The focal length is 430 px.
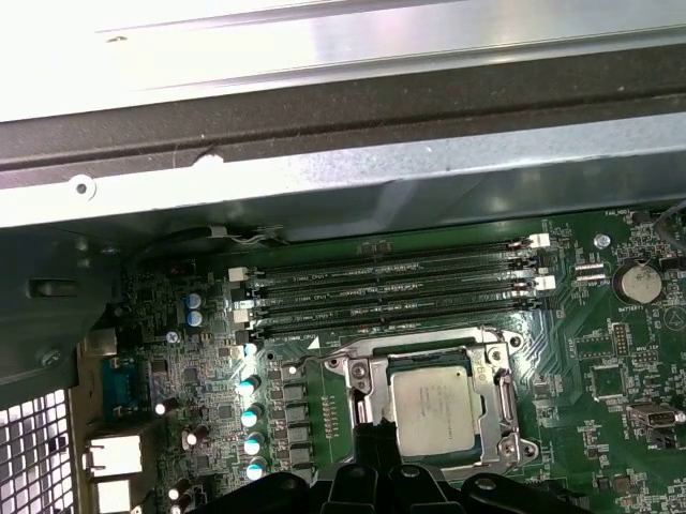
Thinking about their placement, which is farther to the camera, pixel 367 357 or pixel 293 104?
pixel 367 357

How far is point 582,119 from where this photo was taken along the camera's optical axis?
0.074 meters

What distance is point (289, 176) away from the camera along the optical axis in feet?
0.243

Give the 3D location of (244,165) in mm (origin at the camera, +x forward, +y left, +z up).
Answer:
(74, 17, 17)

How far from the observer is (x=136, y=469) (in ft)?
0.621

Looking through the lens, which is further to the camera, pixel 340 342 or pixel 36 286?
pixel 340 342

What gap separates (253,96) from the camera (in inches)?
2.89

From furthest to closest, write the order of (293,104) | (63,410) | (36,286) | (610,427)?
(610,427), (63,410), (36,286), (293,104)

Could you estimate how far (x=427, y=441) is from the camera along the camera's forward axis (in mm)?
209

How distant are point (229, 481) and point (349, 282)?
0.393 feet

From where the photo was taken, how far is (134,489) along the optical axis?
19.3 cm

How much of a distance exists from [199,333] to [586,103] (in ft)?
0.653

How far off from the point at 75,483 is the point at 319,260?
14.8cm

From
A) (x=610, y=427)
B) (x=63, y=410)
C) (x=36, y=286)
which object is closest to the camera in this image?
(x=36, y=286)

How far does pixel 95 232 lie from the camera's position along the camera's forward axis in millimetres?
152

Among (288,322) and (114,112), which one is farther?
(288,322)

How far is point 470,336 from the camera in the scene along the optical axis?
0.711 ft

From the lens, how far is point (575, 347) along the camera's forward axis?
0.714ft

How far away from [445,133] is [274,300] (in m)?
0.160

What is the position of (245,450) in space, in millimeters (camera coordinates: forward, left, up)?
(210, 47, -93)

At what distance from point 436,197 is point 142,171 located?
105 millimetres

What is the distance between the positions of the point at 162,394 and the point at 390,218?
0.148 metres

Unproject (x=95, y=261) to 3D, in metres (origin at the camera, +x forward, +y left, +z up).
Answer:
(0.168, 0.098, 0.001)
